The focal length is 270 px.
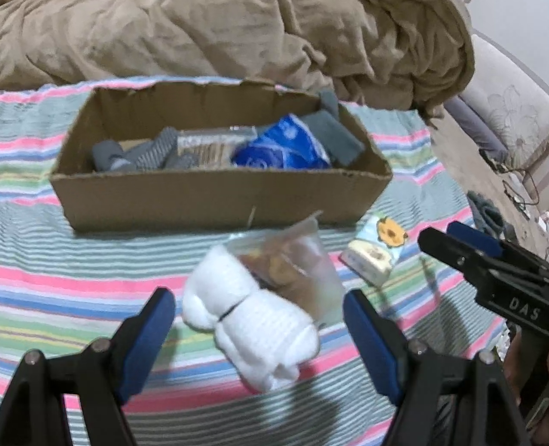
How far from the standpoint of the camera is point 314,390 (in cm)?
15.1

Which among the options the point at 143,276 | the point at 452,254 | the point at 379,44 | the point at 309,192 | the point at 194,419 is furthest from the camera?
the point at 379,44

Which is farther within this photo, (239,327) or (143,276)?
(143,276)

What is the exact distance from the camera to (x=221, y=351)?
147mm

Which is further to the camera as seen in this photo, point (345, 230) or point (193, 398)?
point (345, 230)

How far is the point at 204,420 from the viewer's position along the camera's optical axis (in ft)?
0.384

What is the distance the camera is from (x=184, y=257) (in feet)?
0.588

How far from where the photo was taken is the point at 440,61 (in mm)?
373

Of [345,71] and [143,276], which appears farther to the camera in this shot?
[345,71]

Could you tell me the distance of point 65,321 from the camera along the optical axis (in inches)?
4.78

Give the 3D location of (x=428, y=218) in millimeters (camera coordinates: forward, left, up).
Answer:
(319, -212, 7)

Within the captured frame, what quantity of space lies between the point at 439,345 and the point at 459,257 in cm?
13.8

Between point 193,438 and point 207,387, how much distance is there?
0.116 ft

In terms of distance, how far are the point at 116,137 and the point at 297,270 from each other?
0.709 ft

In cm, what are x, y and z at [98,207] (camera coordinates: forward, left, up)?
(14.8, 11.7, 1.1)

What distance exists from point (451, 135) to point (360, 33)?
608mm

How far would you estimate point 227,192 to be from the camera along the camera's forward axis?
0.548 feet

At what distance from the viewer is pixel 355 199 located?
0.210m

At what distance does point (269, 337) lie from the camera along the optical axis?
0.127 m

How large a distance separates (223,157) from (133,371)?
17.2 cm

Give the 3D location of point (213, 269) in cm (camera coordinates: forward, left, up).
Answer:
(14.9, 3.6, -2.7)

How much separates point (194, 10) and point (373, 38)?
29.8 centimetres

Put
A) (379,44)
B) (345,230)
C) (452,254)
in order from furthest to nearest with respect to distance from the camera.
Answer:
(379,44)
(345,230)
(452,254)
